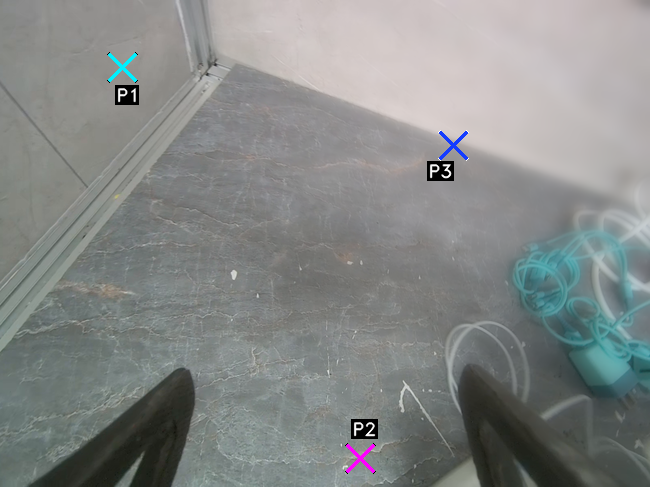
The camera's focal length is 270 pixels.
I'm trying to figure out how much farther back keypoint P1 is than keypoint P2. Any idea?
107 millimeters.
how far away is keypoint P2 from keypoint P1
499 millimeters.
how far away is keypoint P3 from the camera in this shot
448 millimeters.
